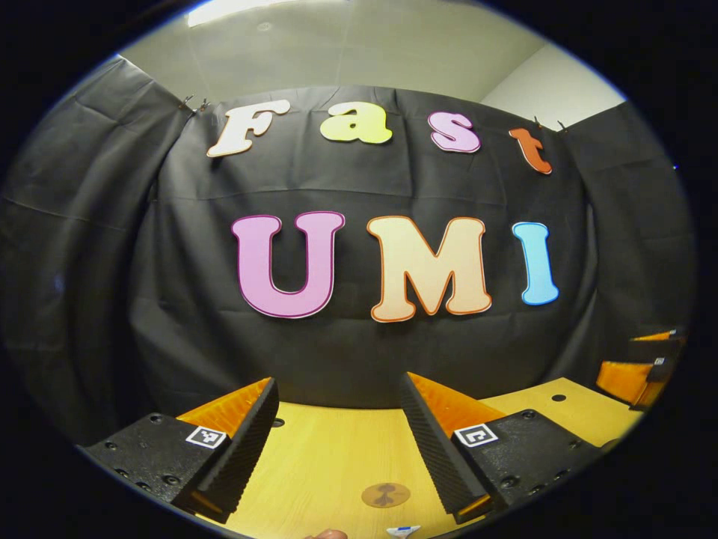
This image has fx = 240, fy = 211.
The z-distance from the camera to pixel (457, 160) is 27.0in.
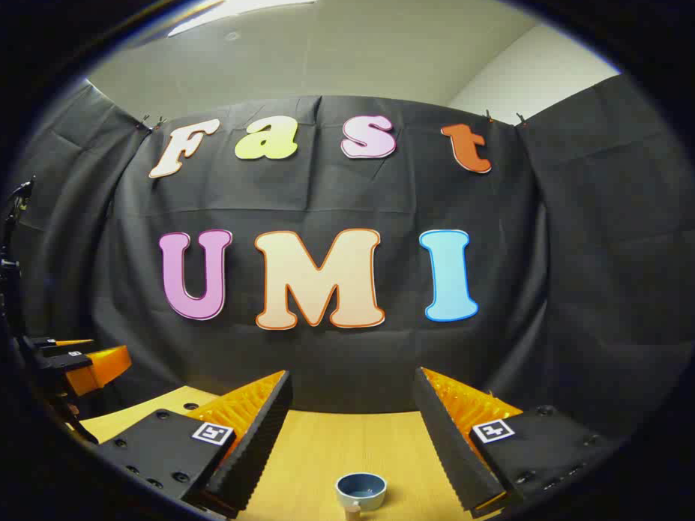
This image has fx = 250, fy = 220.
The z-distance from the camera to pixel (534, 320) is 24.2in.
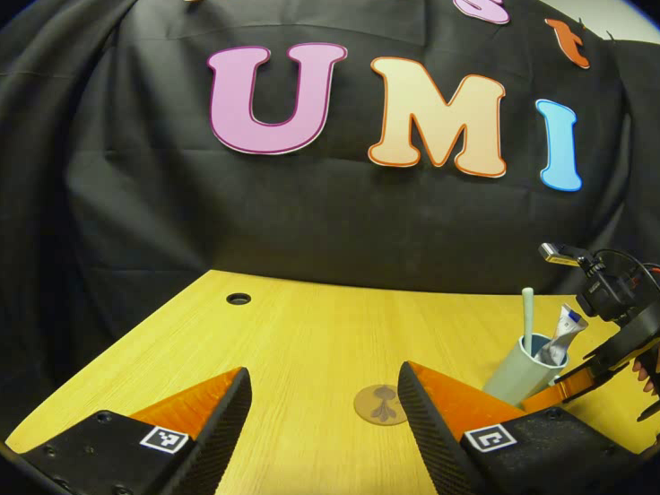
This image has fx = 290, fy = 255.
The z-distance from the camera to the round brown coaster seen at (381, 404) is 12.8in.
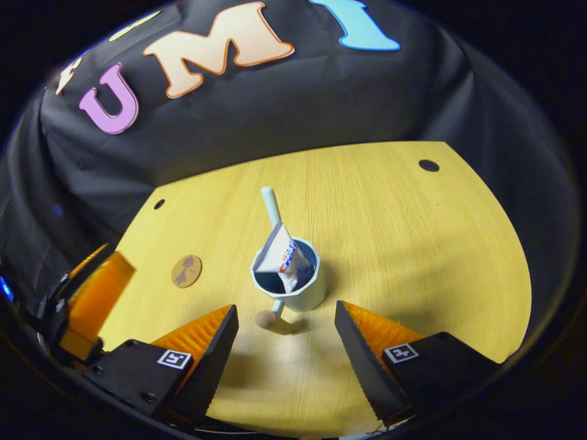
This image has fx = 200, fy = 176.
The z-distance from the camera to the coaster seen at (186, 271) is 13.2in.
